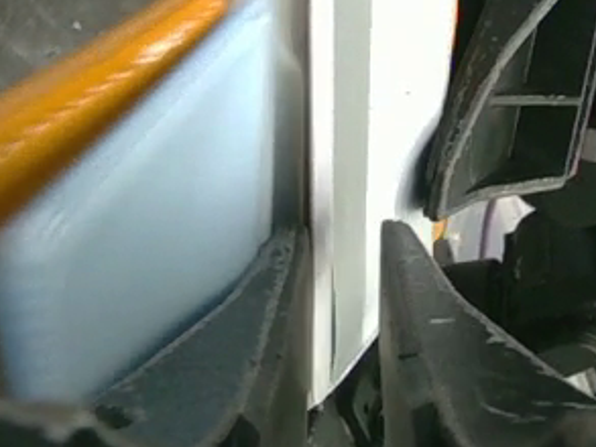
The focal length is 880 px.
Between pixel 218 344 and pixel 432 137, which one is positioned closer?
pixel 218 344

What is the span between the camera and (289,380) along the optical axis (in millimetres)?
98

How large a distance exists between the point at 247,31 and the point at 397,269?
0.037 meters

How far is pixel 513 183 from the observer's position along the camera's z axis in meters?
0.219

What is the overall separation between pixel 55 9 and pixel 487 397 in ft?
0.921

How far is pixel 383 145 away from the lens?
0.539 feet

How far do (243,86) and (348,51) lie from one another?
0.029 meters

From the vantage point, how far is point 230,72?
0.378 feet

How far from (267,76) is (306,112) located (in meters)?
0.015

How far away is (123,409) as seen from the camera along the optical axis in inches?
3.03

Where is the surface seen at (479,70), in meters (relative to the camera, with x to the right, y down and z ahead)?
(0.040, -0.034, 0.192)

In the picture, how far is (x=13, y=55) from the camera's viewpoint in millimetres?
301

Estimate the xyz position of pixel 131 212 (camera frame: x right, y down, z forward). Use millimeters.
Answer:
(-18, -1, 100)

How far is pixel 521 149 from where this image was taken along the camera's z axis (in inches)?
9.41

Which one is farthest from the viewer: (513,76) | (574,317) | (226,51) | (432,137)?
(574,317)

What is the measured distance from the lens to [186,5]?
0.371 feet

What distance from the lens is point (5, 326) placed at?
8.8 cm

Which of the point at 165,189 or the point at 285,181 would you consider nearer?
the point at 165,189

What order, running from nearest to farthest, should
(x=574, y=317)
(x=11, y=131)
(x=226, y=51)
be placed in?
1. (x=11, y=131)
2. (x=226, y=51)
3. (x=574, y=317)

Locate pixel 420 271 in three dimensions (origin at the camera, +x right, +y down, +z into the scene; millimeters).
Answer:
(16, 6, 115)

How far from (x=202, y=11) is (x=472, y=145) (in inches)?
3.79

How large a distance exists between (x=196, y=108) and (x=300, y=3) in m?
0.030

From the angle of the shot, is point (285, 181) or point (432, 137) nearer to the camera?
point (285, 181)
